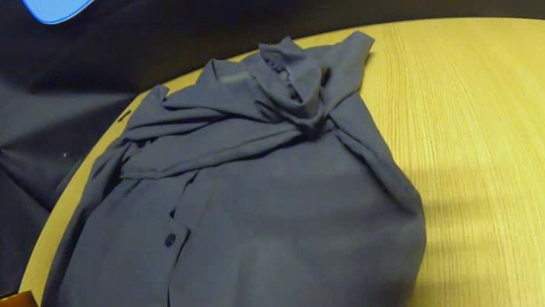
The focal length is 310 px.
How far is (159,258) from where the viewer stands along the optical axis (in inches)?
10.01

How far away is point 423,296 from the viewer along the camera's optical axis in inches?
5.98

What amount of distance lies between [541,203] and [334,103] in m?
0.23

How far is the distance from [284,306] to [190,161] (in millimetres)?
248

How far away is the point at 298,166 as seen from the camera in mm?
292

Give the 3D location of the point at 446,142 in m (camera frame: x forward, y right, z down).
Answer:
(0.245, 0.156, -0.017)

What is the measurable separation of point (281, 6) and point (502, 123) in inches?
18.60

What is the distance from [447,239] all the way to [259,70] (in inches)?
11.27

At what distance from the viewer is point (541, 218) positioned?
5.81 inches

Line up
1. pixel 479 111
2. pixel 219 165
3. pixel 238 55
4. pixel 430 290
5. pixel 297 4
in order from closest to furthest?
pixel 430 290 → pixel 479 111 → pixel 219 165 → pixel 297 4 → pixel 238 55

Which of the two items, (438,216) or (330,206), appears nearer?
(438,216)

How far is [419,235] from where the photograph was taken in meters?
0.18

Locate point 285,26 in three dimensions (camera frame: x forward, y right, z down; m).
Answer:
(0.590, 0.011, -0.303)

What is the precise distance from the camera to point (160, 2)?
531 millimetres

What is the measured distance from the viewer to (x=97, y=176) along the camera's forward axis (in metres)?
0.41

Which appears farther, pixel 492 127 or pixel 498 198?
pixel 492 127

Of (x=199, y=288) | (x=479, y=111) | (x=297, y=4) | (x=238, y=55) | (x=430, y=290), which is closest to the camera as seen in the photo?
(x=430, y=290)

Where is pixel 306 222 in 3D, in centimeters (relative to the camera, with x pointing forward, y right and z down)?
(23.0, 2.6, 6.1)

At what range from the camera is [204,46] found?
2.164 feet

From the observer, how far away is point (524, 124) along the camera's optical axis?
0.22m

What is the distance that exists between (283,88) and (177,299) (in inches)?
9.40

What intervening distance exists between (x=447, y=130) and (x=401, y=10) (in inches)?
15.43

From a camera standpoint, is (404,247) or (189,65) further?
(189,65)
